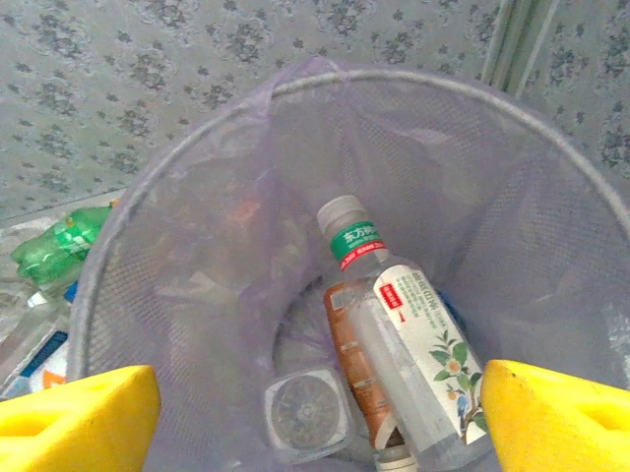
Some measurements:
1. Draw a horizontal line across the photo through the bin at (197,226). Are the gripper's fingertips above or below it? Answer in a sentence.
The gripper's fingertips appear below the bin at (197,226) in the photo.
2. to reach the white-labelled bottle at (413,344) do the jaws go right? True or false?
True
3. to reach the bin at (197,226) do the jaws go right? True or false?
False
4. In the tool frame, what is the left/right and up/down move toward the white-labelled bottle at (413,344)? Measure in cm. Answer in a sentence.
To line the gripper up with the white-labelled bottle at (413,344) in its own frame, it should move 6.3 cm right and 9.9 cm down.
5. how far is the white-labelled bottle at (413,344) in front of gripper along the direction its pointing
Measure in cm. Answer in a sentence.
Depth-wise, along the approach, the white-labelled bottle at (413,344) lies in front of the fingers by 12.7 cm.
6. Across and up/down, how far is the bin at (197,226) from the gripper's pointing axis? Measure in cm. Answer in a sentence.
Aligning the claw with the bin at (197,226) in the gripper's own frame takes 7.5 cm left and 2.5 cm down.
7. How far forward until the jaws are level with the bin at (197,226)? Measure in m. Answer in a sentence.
The fingertips would draw level with the bin at (197,226) after a forward move of 0.151 m.
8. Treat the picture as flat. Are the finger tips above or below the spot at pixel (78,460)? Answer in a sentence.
The finger tips appear above the spot at pixel (78,460) in the picture.
